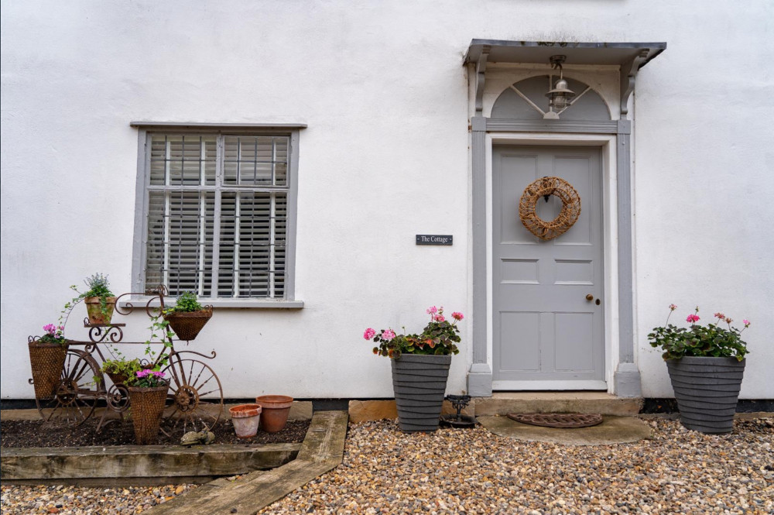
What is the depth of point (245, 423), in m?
4.05
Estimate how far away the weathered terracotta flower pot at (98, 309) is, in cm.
420.7
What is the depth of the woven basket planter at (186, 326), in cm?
399.0
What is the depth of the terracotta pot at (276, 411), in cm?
428.1
